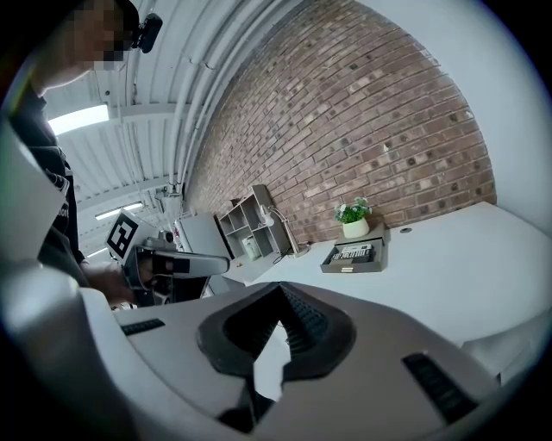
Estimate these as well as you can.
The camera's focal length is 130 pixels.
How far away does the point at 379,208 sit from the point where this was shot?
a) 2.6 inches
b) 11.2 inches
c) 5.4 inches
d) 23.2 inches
d) 23.2 inches
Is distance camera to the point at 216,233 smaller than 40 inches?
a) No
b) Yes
a) No
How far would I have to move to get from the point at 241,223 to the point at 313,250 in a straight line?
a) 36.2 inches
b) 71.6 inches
a) 36.2 inches
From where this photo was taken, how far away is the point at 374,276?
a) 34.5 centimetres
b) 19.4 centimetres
a) 34.5 centimetres
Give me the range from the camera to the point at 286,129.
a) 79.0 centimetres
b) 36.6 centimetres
a) 79.0 centimetres
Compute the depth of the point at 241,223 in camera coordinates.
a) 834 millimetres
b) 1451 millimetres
b) 1451 millimetres
